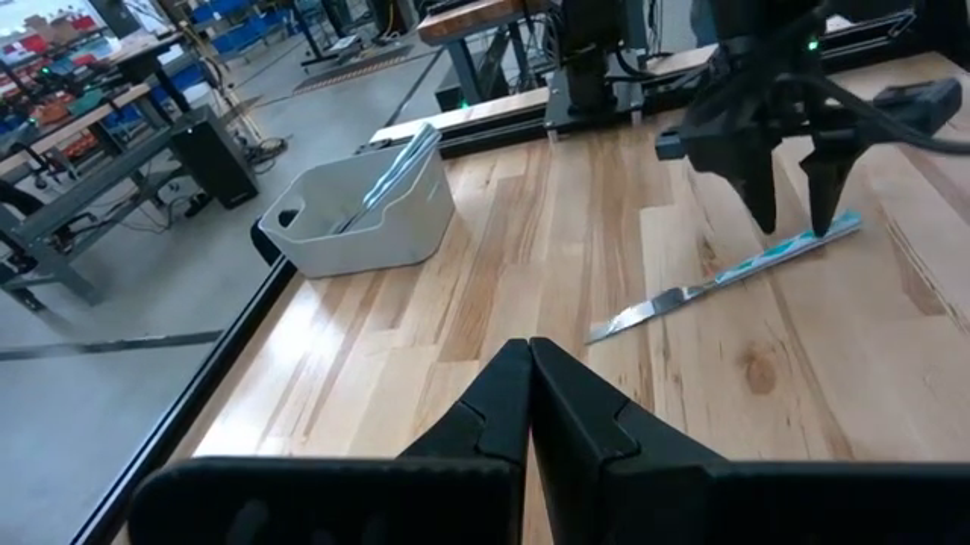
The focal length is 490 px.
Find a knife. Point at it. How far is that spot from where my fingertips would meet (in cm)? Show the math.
Where the fingertips would meet: at (533, 362), depth ~ 11.0 cm
Knife: at (675, 297), depth ~ 37.9 cm
Forward = object depth - fingertip depth = 37.9 - 11.0 = 26.9 cm
Right of the fingertips ~ 13.4 cm
Down from the fingertips ~ -0.3 cm
Total distance = sqrt(forward**2 + right**2 + down**2) = sqrt(26.9**2 + 13.4**2 + (-0.3)**2) = 30.1 cm
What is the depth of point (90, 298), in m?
3.046
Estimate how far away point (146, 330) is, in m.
2.523
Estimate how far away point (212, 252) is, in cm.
301.5
